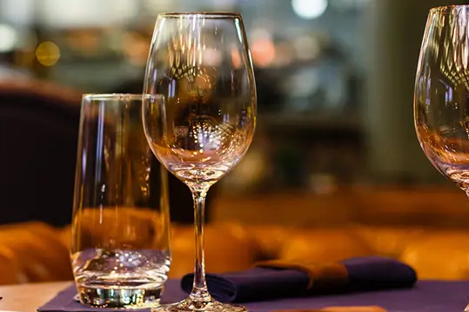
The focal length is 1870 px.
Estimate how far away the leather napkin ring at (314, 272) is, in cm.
146.6
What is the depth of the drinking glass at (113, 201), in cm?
140.9
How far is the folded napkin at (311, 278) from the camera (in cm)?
146.1
